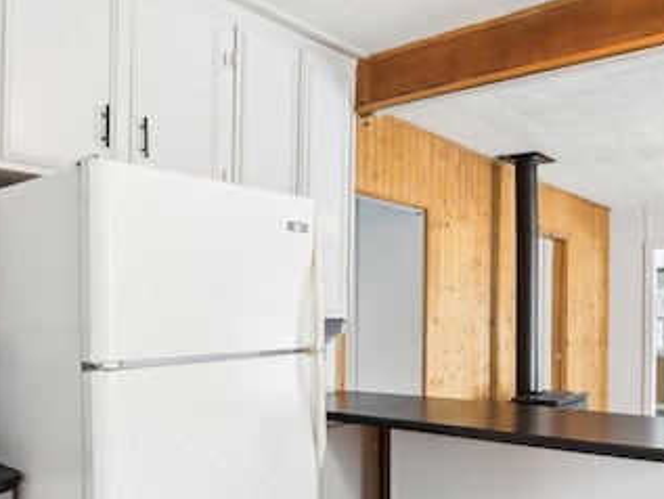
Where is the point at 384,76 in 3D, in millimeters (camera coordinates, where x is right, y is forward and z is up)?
(267, 3189, 817)

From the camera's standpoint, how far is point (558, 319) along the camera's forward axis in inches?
238

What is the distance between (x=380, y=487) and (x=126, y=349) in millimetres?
1757

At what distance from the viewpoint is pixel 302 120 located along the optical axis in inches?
118

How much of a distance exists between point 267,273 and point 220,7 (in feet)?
4.05

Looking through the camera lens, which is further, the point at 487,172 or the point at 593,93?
the point at 487,172

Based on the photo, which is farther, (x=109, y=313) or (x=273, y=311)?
(x=273, y=311)

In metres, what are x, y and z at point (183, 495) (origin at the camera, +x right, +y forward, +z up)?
(-0.40, 1.79, -0.67)

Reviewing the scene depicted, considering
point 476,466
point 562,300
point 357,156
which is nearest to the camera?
point 476,466

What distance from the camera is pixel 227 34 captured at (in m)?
2.73

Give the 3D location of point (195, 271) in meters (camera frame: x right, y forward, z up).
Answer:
(-0.36, 1.86, -0.07)

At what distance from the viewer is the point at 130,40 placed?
8.01 feet

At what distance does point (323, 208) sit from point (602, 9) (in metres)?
1.42

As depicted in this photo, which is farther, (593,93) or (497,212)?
(497,212)

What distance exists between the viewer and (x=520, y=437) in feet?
6.93

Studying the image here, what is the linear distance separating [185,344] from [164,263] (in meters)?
0.23

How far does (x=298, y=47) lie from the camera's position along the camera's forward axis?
9.83 feet

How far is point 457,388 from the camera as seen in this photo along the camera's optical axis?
4414mm

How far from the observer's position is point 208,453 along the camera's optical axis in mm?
1854

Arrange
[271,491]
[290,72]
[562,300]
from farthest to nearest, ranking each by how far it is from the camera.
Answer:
[562,300], [290,72], [271,491]

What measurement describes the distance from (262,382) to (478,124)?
2662mm

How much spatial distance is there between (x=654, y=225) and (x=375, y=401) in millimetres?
4917

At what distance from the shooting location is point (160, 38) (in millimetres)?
2524
